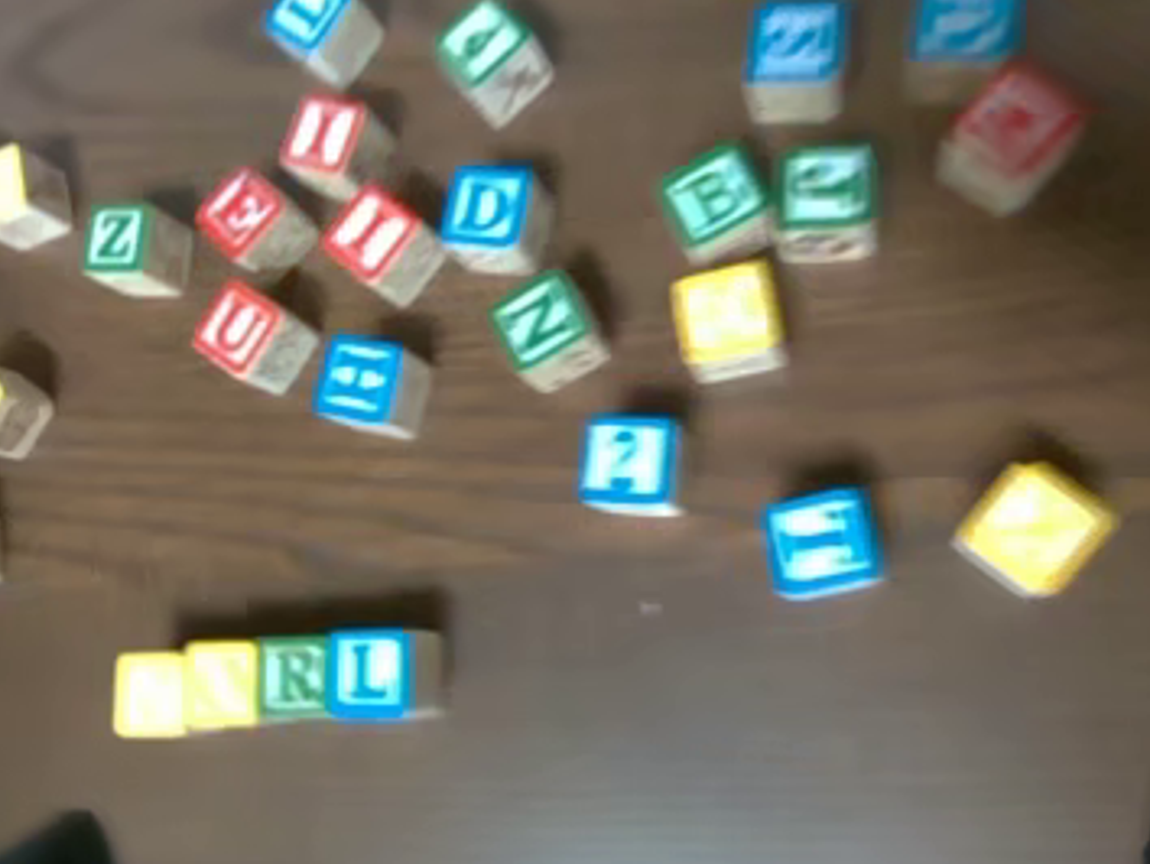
If the blue-edged cube seen at (628, 443) had been mistakenly moved to exactly where the blue-faced cube seen at (823, 553) is, which way would it need to go back in the image, left or right?
left

A hand reaching in from which edge of the photo is more likely to knock the yellow cube seen at (1041, 524), right or left?
right

Which side of the yellow cube seen at (1041, 524) needs a block so the blue-faced cube seen at (823, 553) can't slide sideways into it, right or left, from the camera's view?
left

